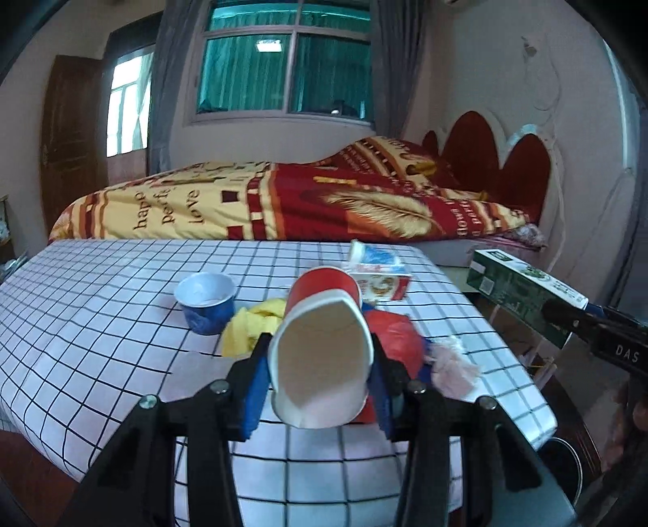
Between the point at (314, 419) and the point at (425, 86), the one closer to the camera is the point at (314, 419).
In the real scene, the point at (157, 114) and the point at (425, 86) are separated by 2.27 meters, point to point.
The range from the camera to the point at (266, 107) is 1.70 meters.
